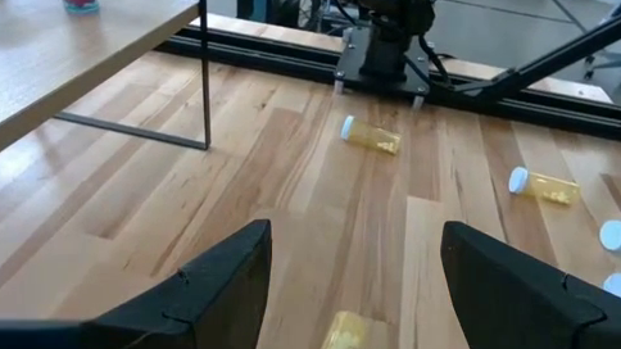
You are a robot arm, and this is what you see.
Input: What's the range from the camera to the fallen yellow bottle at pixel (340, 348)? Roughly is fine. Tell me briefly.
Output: Close to 11 inches.
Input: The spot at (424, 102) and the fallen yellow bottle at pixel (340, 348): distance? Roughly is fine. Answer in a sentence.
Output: It's about 15 inches.
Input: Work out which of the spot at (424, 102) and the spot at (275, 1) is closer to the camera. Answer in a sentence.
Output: That's the spot at (424, 102).
